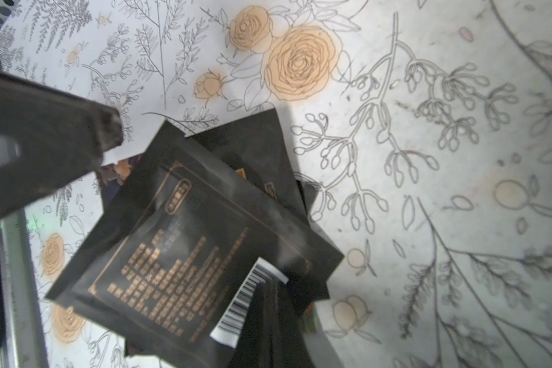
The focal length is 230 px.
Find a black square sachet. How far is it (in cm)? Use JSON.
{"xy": [192, 235], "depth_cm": 9.0}
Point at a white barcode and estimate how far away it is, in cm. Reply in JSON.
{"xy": [226, 333], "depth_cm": 9.1}
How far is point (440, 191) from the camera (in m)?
0.08
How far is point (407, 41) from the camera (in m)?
0.10
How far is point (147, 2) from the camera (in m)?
0.18
